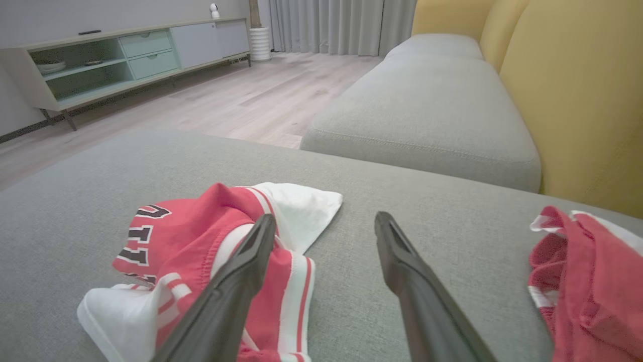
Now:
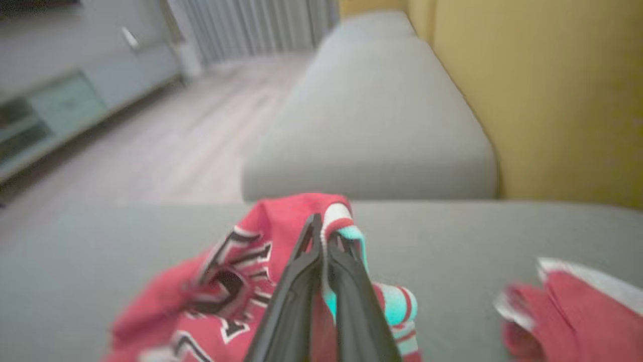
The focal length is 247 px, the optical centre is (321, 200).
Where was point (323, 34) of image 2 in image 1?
[389, 47]
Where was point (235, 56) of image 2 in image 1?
[302, 50]
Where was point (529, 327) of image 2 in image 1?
[556, 230]
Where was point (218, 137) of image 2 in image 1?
[274, 114]
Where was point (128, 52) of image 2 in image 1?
[210, 22]
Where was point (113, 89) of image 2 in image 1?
[190, 52]
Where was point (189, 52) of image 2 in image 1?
[262, 37]
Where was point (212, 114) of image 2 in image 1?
[271, 95]
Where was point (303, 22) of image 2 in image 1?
[373, 31]
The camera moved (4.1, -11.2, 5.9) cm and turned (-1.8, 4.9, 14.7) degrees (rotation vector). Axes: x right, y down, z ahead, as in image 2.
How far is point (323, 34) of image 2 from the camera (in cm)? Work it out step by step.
Same point in image 1: (389, 47)
Lens distortion: small
Corrected for the turn = (389, 47) rotated by (1.8, -4.9, -14.7) degrees = (326, 28)
Parallax in y = 28 - 34 = -6 px, too small to triangulate
Depth by eye ≈ 313.3 cm
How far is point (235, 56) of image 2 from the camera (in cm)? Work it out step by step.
Same point in image 1: (302, 50)
Lens distortion: small
Corrected for the turn = (302, 50) rotated by (1.8, -4.9, -14.7) degrees = (240, 49)
Parallax in y = 49 - 56 = -7 px, too small to triangulate
Depth by eye ≈ 347.0 cm
